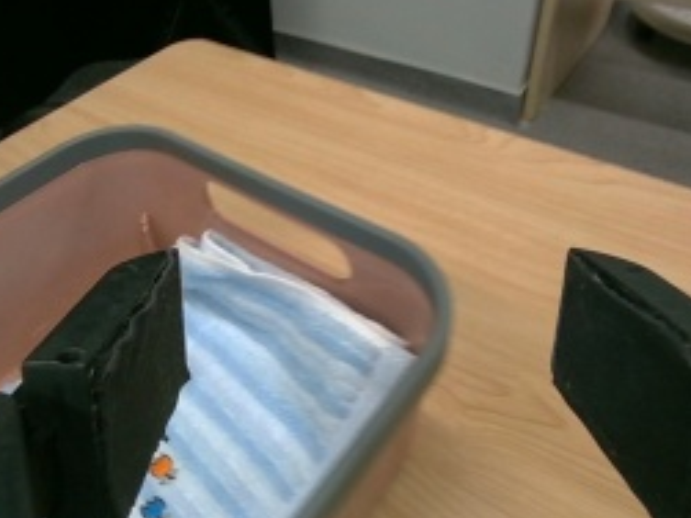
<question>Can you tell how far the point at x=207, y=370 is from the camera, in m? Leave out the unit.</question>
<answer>0.251</answer>
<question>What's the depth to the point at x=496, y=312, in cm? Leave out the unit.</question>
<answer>29.9</answer>
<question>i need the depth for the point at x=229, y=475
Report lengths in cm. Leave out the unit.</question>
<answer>21.9</answer>
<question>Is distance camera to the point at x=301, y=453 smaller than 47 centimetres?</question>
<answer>Yes</answer>
